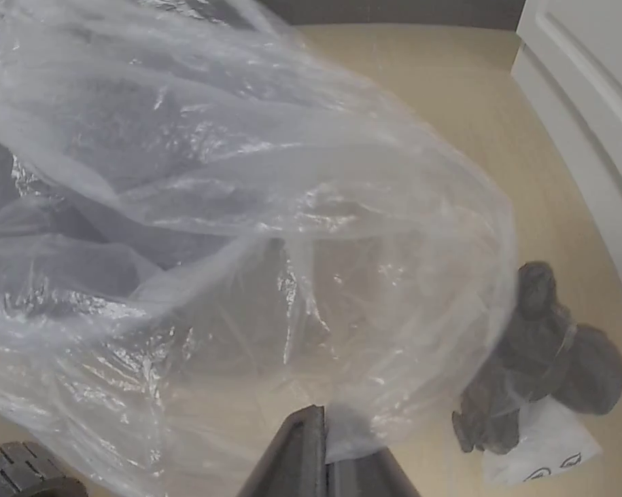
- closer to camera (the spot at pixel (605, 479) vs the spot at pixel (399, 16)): spot at pixel (605, 479)
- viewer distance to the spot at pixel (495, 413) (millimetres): 219
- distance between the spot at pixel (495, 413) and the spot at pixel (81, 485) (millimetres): 347
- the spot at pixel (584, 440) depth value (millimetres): 225
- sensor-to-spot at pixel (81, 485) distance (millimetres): 246
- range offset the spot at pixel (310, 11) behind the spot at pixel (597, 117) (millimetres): 328
